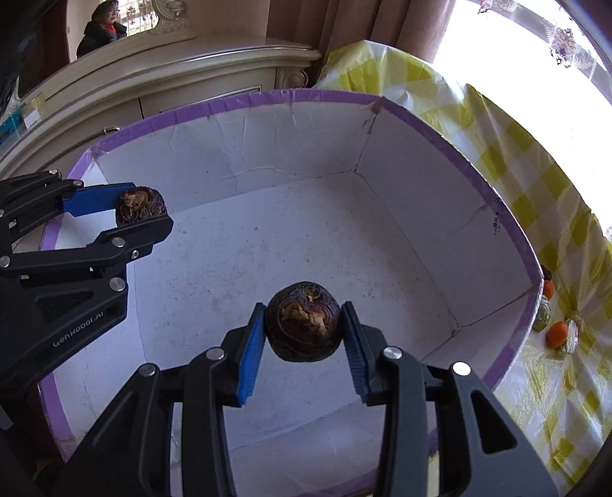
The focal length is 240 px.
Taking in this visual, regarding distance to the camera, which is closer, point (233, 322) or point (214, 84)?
point (233, 322)

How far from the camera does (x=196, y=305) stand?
0.187 m

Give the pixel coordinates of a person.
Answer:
(100, 28)

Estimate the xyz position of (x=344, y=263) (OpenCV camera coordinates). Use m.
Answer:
(0.039, 0.011, 0.229)

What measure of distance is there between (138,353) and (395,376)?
19.9 centimetres

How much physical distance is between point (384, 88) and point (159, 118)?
256 mm

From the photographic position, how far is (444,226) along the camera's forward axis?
205 mm

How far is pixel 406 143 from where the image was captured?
21.4 centimetres

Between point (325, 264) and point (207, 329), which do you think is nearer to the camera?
point (207, 329)

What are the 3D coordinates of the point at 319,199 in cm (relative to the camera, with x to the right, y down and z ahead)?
(1.7, -6.1, 26.8)

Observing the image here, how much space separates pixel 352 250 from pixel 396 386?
18.3cm

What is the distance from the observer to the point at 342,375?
17.3 cm

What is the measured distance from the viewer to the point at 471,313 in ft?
0.612

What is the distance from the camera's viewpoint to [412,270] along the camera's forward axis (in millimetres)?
234

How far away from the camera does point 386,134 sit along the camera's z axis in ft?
0.753

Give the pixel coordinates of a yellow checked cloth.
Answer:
[536,161]

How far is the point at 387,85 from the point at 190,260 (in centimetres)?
30.9

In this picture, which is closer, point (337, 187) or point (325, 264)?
point (325, 264)

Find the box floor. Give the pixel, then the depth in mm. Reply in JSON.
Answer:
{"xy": [306, 237], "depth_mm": 238}

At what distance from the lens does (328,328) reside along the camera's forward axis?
4.08 inches
